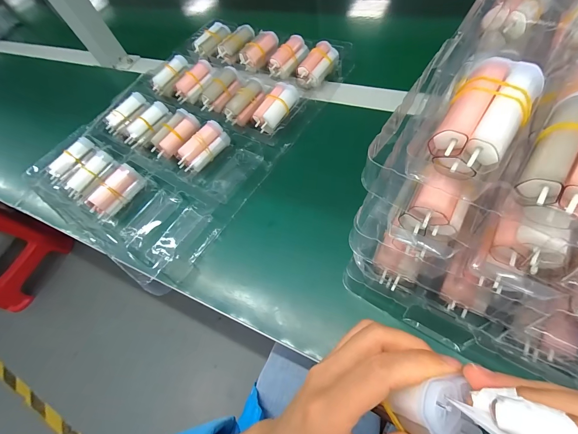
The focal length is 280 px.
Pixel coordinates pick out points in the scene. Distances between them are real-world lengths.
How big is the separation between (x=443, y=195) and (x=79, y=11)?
24.11 inches

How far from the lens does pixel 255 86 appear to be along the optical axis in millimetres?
366

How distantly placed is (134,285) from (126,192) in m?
1.050

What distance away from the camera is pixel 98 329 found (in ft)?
3.632

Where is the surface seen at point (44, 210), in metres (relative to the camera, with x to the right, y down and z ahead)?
(-0.304, -0.008, 0.345)

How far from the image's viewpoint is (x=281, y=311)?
0.255 metres

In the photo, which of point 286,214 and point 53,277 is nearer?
point 286,214

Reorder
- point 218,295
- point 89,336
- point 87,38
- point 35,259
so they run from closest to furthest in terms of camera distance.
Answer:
point 218,295 < point 87,38 < point 35,259 < point 89,336

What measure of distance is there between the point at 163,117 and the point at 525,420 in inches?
17.08

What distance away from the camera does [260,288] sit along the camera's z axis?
27.1 cm

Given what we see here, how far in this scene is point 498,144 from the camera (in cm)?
14.5

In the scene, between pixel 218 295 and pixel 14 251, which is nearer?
pixel 218 295

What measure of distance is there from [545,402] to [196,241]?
27.9 centimetres

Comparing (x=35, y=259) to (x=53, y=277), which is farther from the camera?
(x=53, y=277)

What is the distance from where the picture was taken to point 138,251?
0.301 metres

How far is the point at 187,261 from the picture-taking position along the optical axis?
0.940 feet

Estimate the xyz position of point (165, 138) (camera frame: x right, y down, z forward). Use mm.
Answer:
(-154, -98, 347)

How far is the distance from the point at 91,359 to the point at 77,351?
0.239 feet

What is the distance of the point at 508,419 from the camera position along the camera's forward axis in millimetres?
108

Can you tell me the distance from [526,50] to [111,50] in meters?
0.603

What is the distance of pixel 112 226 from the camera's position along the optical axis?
32.0 cm

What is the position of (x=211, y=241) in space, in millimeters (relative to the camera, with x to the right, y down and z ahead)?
(-84, 26, 297)

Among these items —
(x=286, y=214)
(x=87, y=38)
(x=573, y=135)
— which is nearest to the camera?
(x=573, y=135)
